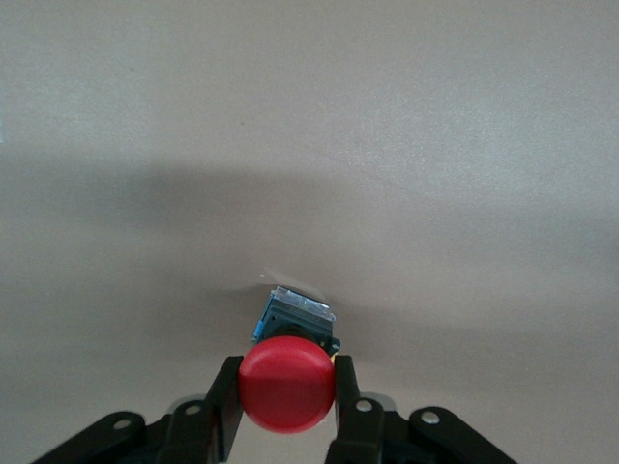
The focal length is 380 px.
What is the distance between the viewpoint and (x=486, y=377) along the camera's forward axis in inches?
9.12

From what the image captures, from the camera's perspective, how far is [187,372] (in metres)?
0.231

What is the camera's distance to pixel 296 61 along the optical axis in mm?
194

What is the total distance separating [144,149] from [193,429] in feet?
0.501

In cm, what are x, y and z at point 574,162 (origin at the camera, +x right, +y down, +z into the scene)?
(14.4, -4.0, 20.5)

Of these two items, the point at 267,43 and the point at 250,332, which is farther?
the point at 250,332

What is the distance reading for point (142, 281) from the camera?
0.218 meters

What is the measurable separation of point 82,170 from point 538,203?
25.5cm

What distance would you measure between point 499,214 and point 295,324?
0.130 meters

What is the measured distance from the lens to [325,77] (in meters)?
0.196

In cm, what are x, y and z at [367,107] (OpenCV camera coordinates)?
(2.9, -6.8, 19.9)

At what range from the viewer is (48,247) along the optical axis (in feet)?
0.703

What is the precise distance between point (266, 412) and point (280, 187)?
0.115 meters

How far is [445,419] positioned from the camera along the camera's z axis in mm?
107

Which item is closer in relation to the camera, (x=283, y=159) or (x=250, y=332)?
(x=283, y=159)

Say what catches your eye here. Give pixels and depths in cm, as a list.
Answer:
- round red-capped push-button (288, 384): 14.1 cm

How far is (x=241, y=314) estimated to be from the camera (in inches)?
8.77
